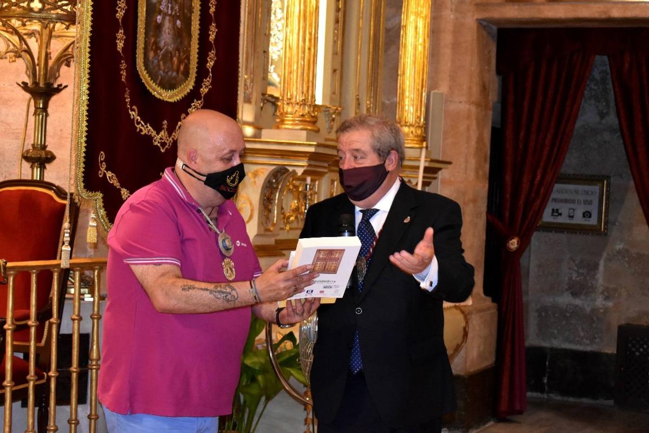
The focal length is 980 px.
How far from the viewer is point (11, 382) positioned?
3.62 metres

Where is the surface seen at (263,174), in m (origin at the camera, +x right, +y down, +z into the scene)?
(-0.31, -0.21, 4.89)

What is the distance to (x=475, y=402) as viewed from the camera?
7023mm

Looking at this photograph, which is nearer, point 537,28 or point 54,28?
point 54,28

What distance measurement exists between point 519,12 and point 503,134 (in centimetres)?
108

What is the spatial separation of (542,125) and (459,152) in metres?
0.90

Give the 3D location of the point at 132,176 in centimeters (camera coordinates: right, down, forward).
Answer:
(-79, -16, 403)

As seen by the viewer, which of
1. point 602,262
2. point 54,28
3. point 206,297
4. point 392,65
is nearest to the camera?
point 206,297

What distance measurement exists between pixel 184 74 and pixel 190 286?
196cm

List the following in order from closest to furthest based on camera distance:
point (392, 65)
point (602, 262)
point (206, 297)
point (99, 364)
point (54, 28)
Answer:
point (206, 297)
point (99, 364)
point (54, 28)
point (392, 65)
point (602, 262)

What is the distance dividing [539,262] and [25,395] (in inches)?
217

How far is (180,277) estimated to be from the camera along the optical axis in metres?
2.59

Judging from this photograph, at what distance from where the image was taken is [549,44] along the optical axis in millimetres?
7473

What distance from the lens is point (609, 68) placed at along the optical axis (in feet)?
25.6

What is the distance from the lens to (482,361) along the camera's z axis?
23.5 feet

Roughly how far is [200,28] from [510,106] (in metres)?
3.76

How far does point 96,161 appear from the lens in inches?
150

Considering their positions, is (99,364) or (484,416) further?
(484,416)

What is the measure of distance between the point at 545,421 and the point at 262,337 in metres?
3.23

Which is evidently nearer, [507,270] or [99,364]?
[99,364]

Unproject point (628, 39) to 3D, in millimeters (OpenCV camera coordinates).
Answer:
(2270, -1322, 7312)

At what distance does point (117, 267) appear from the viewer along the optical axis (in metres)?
2.67

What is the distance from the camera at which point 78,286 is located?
12.7 feet
